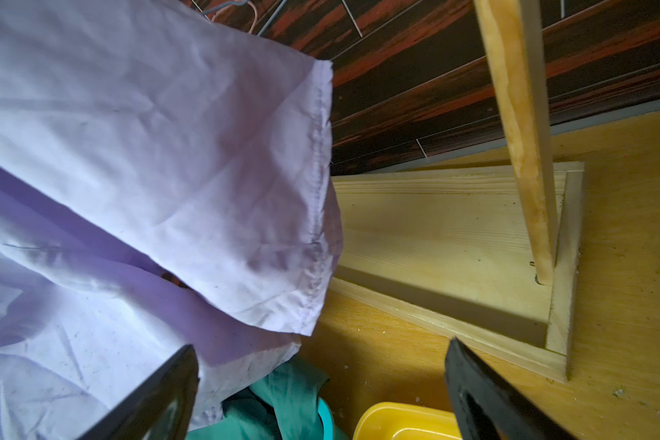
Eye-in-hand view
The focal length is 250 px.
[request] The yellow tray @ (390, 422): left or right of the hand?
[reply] right
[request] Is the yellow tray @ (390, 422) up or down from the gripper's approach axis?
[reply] down
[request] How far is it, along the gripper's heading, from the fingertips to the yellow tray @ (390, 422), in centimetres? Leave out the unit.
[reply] 10.9
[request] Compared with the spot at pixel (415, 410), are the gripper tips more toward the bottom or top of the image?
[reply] top
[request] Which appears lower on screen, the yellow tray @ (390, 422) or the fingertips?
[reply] the yellow tray @ (390, 422)
